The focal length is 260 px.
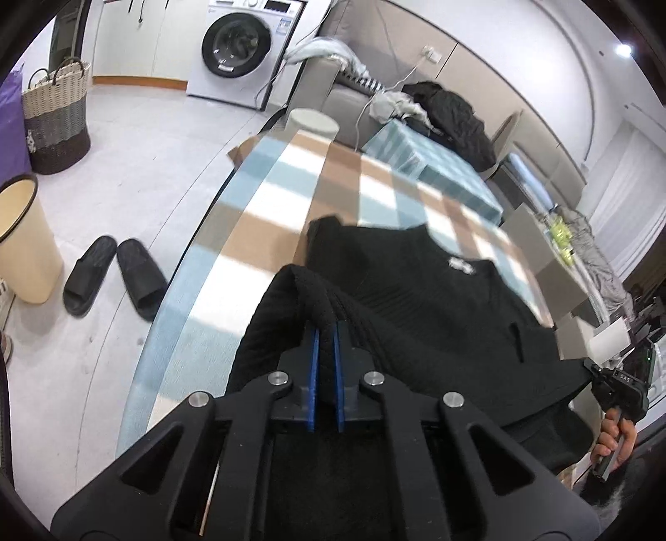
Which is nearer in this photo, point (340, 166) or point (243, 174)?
point (243, 174)

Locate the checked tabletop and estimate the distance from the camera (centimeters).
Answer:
(291, 200), 33.8 centimeters

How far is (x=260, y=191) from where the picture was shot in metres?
0.32

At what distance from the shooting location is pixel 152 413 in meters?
0.13

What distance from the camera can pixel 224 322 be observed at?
0.668 ft

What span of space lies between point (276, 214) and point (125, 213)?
92.4cm

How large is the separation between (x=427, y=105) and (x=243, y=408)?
2139 millimetres

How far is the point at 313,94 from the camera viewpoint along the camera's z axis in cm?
151.4

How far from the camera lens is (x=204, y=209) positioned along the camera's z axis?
98.7 cm

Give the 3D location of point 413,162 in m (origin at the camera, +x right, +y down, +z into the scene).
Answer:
(0.422, -0.476, 1.122)

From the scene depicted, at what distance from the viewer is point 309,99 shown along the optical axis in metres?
1.54

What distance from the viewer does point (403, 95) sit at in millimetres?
1575

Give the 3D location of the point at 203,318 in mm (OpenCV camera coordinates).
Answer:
(-104, 50, 197)

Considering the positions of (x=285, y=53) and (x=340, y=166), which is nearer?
(x=340, y=166)

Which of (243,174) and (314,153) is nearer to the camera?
(243,174)

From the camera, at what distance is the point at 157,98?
4.853ft

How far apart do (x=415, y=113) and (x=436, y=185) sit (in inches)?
29.87

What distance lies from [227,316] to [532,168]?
365.2 centimetres
